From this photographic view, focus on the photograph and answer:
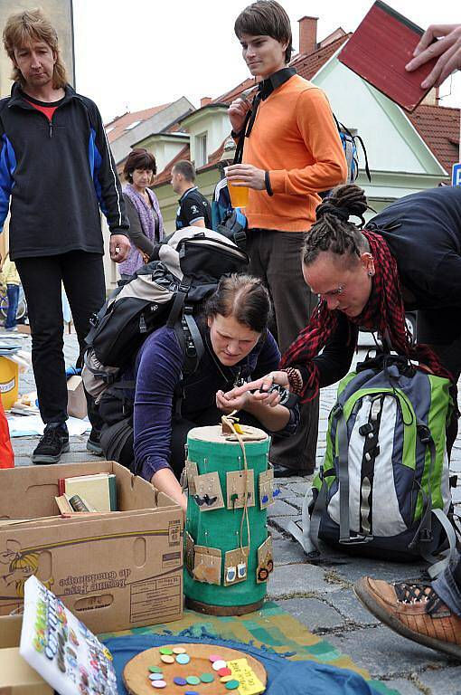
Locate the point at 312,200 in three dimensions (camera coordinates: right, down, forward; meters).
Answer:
(0.39, -0.71, 3.71)

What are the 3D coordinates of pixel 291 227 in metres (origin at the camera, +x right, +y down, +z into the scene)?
(0.29, -0.57, 3.66)

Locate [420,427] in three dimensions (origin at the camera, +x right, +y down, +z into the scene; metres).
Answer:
(0.65, 0.27, 2.64)

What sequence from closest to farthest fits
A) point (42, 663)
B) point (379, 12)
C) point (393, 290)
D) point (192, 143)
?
point (42, 663)
point (379, 12)
point (393, 290)
point (192, 143)

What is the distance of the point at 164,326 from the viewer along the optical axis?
9.84 ft

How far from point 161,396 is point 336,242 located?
0.85 metres

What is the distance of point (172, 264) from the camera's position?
3180 millimetres

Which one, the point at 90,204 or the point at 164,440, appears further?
the point at 90,204

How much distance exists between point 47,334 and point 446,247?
221 centimetres

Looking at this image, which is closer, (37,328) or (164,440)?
(164,440)

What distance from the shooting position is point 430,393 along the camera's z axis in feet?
8.84

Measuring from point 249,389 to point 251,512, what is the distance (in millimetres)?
521

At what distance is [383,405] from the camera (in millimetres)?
2688

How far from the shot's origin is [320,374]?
9.68ft

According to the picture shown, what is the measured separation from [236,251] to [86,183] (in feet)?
4.00

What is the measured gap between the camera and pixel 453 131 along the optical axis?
2380 cm

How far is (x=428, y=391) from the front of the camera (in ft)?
8.86

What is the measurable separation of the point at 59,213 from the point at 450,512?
2.40m

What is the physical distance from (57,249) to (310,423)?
1542 mm

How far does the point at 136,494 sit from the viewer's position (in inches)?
99.7

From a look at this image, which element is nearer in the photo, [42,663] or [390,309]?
[42,663]

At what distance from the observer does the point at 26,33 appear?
366 cm

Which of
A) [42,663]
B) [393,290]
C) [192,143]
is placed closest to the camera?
[42,663]
